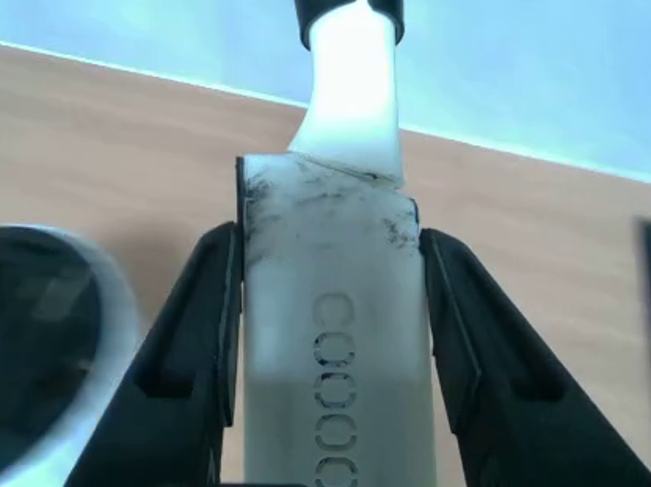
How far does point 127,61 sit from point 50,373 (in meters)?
0.571

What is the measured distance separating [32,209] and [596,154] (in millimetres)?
652

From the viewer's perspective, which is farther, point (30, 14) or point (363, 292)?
point (30, 14)

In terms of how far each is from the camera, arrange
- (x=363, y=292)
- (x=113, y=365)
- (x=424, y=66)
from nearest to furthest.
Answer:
1. (x=363, y=292)
2. (x=113, y=365)
3. (x=424, y=66)

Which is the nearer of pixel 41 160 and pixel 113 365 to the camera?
pixel 113 365

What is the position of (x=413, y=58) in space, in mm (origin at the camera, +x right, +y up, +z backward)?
(96, 203, -573)

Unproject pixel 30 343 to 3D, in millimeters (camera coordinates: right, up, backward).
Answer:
(-146, -50, -241)

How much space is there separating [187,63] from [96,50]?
0.464 feet

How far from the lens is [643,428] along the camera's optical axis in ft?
1.409

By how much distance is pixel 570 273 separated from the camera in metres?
0.538

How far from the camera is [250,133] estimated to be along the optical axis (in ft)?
2.150

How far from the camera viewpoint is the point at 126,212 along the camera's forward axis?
57.9 centimetres

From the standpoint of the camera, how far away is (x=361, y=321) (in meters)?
0.121

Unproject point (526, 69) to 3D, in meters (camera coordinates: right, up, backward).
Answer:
(0.208, 0.181, -0.547)

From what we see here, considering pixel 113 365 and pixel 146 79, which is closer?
pixel 113 365

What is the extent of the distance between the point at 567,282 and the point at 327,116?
0.463 metres

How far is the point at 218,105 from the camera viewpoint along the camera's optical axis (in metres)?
0.683

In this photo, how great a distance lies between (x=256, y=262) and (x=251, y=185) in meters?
0.021

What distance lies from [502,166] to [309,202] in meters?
0.556

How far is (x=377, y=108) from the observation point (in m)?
0.146

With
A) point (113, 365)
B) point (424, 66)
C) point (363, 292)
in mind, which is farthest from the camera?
point (424, 66)

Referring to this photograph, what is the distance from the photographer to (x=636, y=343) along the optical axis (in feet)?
1.586

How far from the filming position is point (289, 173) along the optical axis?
13.4 cm
